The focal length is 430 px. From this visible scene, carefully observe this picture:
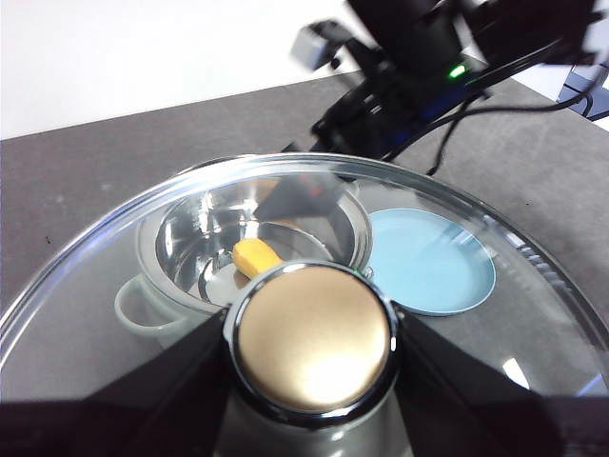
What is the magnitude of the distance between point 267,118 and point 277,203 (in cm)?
67.4

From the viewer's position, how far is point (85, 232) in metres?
0.166

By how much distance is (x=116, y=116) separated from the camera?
32.15 inches

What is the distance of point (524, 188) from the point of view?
2.445 feet

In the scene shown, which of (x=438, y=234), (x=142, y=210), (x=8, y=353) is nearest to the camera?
(x=8, y=353)

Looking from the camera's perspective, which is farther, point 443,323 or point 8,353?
point 443,323

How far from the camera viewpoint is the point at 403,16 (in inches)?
12.22

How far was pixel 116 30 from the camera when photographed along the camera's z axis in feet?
2.376

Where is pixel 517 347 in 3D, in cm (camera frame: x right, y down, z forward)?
(24.6, 14.1, 52.0)

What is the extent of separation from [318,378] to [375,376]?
1.2 centimetres

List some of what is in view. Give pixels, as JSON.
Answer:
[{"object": "glass lid", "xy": [514, 258]}]

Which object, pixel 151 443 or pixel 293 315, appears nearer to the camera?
pixel 151 443

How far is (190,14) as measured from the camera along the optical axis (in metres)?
0.772

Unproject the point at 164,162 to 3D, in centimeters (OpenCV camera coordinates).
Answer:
(-24.5, -11.1, 72.0)

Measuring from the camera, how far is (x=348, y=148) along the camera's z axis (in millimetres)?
375

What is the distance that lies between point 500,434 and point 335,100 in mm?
903

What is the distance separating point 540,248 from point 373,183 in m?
0.073

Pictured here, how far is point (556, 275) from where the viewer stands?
0.160 metres
